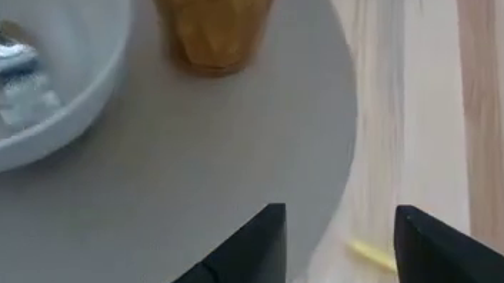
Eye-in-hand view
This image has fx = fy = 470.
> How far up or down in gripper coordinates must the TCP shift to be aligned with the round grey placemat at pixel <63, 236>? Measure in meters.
0.081 down
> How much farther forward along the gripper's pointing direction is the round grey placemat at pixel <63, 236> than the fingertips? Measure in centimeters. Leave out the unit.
12.4
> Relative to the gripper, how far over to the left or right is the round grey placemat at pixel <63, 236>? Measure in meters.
0.139 to the left
